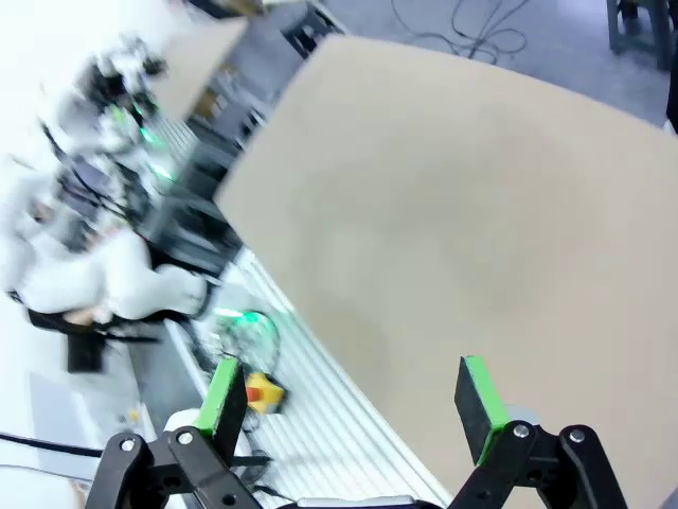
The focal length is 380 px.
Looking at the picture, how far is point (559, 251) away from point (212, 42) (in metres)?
2.09

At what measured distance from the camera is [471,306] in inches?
20.45

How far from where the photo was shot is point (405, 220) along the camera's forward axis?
2.096 ft

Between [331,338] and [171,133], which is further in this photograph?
[171,133]

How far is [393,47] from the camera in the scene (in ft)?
2.62

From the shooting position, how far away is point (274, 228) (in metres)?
0.86

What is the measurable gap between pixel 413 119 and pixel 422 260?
11.32 inches

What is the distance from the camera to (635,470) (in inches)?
12.07

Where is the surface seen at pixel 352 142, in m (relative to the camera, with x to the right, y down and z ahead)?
(0.025, -0.251, 0.783)

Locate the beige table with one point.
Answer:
(456, 203)

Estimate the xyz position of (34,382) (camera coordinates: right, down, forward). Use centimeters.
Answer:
(-121.5, 47.7, 112.8)

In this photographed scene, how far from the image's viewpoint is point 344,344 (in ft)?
2.11

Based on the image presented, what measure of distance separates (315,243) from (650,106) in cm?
146.3

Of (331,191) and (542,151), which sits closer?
(542,151)

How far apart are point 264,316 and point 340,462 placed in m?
0.44

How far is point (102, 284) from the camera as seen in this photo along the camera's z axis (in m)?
0.77

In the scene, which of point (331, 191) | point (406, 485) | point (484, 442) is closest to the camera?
point (484, 442)

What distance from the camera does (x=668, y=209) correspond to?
0.37 meters
